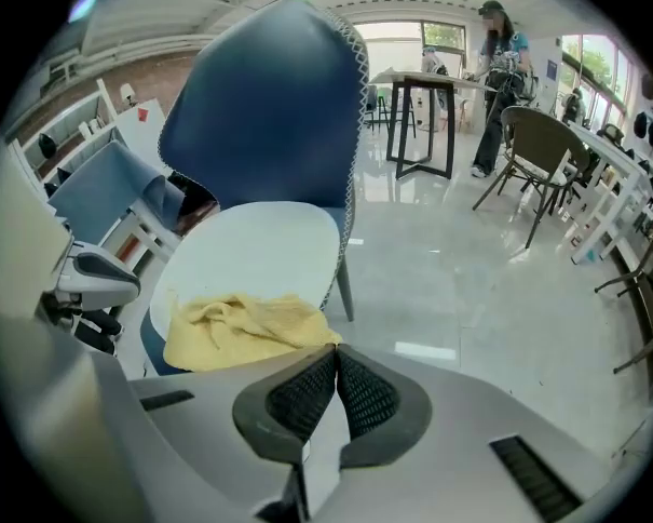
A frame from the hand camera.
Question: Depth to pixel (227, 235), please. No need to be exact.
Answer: Pixel (227, 235) sits about 300mm away.

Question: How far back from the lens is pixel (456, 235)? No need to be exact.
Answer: 747mm or so.

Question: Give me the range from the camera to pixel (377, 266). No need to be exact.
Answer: Its depth is about 726mm.

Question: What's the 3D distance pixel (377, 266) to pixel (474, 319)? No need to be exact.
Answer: Best guess: 476mm.

